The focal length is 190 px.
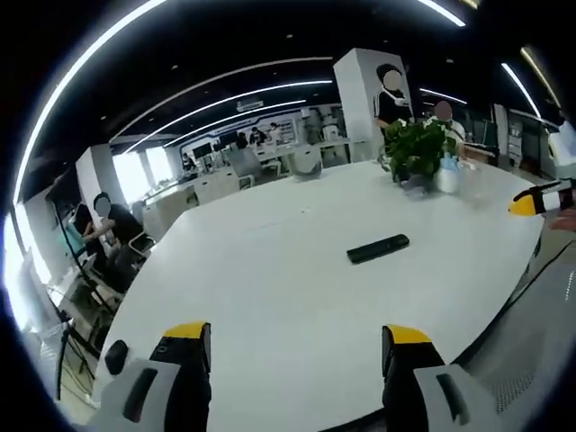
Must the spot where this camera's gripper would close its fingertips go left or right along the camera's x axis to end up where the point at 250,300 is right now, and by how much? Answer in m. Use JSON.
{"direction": "left", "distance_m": 0.089}

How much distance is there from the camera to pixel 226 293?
0.378 meters

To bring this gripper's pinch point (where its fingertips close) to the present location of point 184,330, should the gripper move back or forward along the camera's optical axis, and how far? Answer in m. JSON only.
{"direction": "back", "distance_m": 0.042}

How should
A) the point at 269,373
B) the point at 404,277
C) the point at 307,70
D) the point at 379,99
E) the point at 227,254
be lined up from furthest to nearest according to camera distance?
the point at 307,70, the point at 379,99, the point at 227,254, the point at 404,277, the point at 269,373

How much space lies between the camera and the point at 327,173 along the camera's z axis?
3.412 ft

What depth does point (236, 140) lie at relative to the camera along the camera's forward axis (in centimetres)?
474.1

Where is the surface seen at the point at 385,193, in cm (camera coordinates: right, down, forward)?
(32.5, -13.0, 63.7)

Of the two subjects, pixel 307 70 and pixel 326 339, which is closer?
pixel 326 339

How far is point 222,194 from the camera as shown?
252.6cm

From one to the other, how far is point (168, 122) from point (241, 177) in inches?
143.33

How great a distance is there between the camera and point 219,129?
184.46 inches

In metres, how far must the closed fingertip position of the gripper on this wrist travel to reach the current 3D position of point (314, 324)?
0.184

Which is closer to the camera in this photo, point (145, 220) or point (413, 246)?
point (413, 246)

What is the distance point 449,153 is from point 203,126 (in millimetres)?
5904

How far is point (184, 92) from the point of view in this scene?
8.519ft

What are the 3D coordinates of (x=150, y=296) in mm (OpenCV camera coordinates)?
(-426, 195, 405)

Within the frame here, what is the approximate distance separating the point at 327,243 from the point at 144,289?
0.586 metres

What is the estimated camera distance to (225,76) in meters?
2.723

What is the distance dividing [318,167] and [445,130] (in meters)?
0.702

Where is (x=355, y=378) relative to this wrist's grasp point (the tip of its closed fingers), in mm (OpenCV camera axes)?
(78, 141, 55)

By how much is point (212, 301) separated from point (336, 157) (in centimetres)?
318.2

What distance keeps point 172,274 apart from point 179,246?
0.659 feet

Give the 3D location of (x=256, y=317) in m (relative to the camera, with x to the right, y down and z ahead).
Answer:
(-0.074, 0.158, 0.311)

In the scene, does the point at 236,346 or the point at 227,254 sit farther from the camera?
the point at 227,254

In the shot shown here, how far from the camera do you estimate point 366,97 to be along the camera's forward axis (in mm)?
2091

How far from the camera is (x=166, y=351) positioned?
0.061 metres

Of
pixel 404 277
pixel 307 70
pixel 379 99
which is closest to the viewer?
pixel 404 277
